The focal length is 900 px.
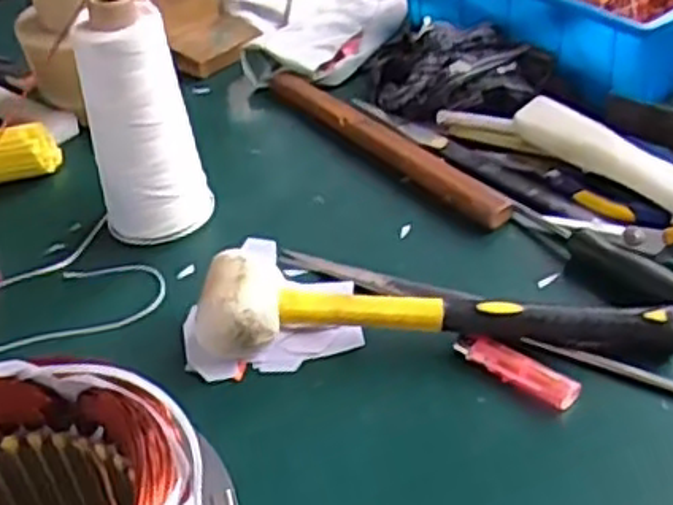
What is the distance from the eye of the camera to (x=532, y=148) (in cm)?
68.6

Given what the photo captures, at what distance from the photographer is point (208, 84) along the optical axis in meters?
0.841

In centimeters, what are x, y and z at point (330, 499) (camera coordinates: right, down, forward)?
(-0.3, 13.3, 48.4)

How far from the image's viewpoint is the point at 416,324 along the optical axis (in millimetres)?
540

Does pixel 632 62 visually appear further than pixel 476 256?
Yes

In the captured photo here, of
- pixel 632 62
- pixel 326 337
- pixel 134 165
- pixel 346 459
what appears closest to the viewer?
pixel 346 459

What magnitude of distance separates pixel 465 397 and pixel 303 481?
0.105 metres

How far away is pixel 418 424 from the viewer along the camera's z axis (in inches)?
20.11

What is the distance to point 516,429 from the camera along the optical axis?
19.67 inches

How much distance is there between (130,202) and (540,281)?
0.288 m

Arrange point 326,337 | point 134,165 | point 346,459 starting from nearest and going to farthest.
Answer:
point 346,459 → point 326,337 → point 134,165

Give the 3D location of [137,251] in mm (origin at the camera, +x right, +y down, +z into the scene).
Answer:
(-145, -1, 657)

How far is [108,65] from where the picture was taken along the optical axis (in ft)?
1.913

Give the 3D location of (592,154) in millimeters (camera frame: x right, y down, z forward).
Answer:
(189, -72, 656)

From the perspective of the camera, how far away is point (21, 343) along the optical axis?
575 mm

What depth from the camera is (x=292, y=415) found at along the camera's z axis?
528mm

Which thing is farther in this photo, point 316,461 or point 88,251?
point 88,251

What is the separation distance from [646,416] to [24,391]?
1.105 feet

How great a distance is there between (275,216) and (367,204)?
7.0 centimetres

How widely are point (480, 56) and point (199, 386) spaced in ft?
1.229

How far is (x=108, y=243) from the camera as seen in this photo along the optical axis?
2.175ft

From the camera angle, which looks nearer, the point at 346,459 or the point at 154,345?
the point at 346,459

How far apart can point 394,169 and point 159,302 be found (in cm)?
21.1
